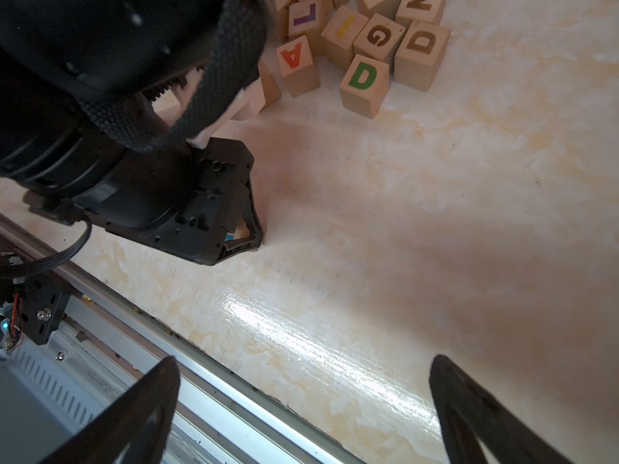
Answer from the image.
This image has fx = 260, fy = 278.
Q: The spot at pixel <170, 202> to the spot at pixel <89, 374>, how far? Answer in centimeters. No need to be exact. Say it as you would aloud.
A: Twenty-seven centimetres
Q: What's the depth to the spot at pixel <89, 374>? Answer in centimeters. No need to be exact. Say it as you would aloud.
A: Twenty-seven centimetres
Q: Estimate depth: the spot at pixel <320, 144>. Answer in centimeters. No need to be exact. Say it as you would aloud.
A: Twenty-four centimetres
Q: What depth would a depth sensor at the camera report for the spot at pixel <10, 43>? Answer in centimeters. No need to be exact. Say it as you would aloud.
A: Six centimetres
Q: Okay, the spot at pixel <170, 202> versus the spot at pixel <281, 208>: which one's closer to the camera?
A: The spot at pixel <170, 202>
